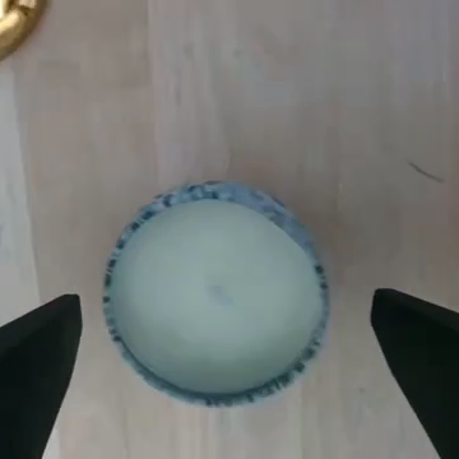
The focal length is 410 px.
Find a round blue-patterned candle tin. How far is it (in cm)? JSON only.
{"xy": [217, 300], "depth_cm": 11.1}
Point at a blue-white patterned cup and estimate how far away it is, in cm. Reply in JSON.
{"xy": [163, 374], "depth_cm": 11.5}
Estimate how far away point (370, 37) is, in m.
0.122
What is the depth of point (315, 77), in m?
0.126
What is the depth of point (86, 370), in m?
0.154
